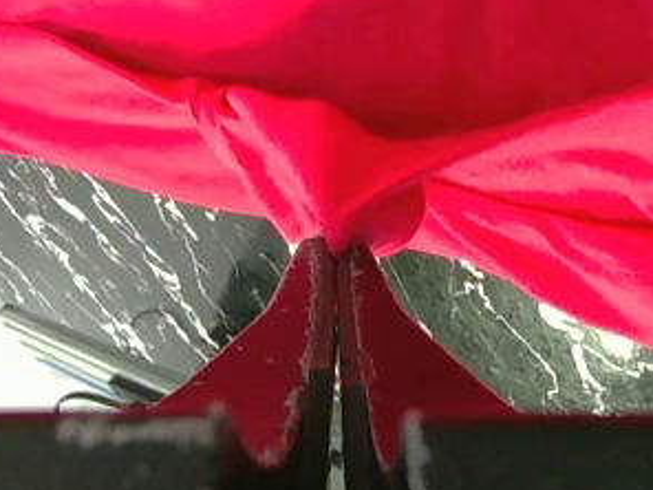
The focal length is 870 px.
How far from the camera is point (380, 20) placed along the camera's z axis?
0.838ft

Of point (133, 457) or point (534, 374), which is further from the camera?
point (534, 374)

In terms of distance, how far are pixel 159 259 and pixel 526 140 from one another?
0.325 meters

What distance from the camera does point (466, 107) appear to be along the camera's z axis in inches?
10.26

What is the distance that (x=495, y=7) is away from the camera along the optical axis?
0.740 ft

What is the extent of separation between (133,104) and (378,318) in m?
0.296

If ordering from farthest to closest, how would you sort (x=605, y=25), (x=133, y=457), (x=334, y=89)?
(x=334, y=89) → (x=605, y=25) → (x=133, y=457)

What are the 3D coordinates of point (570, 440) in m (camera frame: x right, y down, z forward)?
(0.010, 0.008, 0.035)

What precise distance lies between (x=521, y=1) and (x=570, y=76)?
25 mm

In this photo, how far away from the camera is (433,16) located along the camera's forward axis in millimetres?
241

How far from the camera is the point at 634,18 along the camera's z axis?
0.202 m

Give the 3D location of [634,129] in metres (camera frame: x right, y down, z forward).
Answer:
(0.079, -0.030, 0.216)

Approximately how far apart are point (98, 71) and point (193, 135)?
0.051m

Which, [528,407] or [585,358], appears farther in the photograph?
[585,358]

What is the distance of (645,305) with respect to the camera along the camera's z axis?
0.801 feet

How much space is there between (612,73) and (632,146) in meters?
0.020

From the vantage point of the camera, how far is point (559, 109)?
0.230 m

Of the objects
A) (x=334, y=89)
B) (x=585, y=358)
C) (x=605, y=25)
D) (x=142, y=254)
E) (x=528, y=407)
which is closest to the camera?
(x=528, y=407)

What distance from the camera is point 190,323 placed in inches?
22.52

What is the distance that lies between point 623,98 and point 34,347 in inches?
32.75

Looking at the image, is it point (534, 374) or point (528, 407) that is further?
point (534, 374)

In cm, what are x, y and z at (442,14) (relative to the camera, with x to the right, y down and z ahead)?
(3.3, -6.5, 23.8)

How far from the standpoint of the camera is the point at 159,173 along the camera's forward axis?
39.9cm
